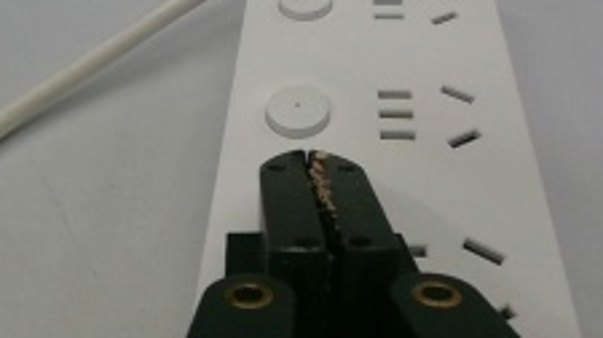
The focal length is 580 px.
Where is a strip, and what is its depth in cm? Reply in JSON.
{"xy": [357, 60], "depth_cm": 14.2}
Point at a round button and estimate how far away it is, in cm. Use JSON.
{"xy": [290, 108], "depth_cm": 13.1}
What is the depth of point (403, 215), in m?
0.112
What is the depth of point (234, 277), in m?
0.074
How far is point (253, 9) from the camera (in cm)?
15.9
